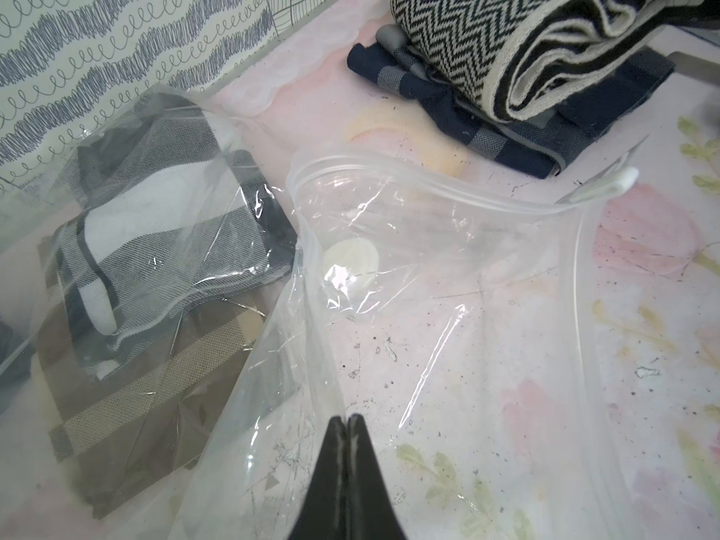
How far does the surface at [421, 78] lie from the point of view of this shot?
(A) 3.2 inches
(B) 13.7 inches
(C) 6.6 inches
(D) 28.5 inches
(B) 13.7 inches
How far is the surface at [496, 394] from me, looking through this camera?
(A) 10.8 inches
(B) 6.4 inches
(A) 10.8 inches
For this image, determine the depth of the surface at [365, 391].
(A) 5.0 inches
(B) 11.2 inches
(C) 7.5 inches
(B) 11.2 inches
Measure the surface at [421, 78] to the surface at [496, 394], straight line.
(A) 8.3 inches
(B) 12.7 inches
(C) 5.4 inches
(B) 12.7 inches
Any idea how far the surface at [620, 479] is from the surface at [468, 78]?
(A) 9.3 inches
(B) 13.8 inches
(B) 13.8 inches
How do the surface at [289, 109] and the surface at [468, 78] compare, which is closer to the camera?
(A) the surface at [468, 78]
(B) the surface at [289, 109]
(A) the surface at [468, 78]
Which is farther away in this picture, the surface at [666, 130] or the surface at [620, 479]?
(A) the surface at [620, 479]
(B) the surface at [666, 130]
(B) the surface at [666, 130]
What's the spatial distance between the surface at [365, 391] and the surface at [289, 109]?
(A) 7.4 inches
(B) 13.6 inches
(C) 4.1 inches
(D) 2.2 inches
(B) 13.6 inches
